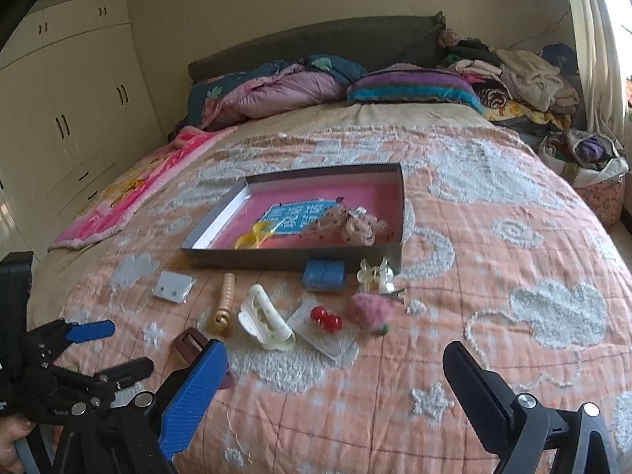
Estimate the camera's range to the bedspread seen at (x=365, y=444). About 17.5 centimetres
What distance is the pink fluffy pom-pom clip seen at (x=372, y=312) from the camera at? About 23.2 centimetres
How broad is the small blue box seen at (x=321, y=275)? About 4.3 centimetres
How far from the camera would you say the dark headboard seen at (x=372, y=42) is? About 141.6 centimetres
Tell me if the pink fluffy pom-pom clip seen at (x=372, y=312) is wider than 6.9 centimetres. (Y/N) N
